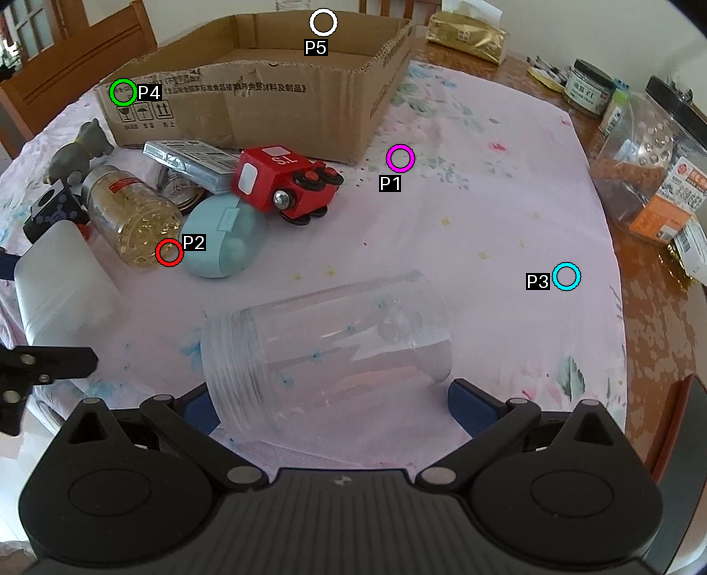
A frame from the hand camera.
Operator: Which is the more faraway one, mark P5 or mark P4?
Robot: mark P5
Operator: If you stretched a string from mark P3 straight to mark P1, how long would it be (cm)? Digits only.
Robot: 15.1
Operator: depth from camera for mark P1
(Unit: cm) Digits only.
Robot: 23.5
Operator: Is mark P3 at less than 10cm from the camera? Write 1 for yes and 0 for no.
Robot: 0
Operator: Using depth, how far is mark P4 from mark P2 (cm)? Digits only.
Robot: 16.5
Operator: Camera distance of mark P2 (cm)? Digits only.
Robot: 18.7
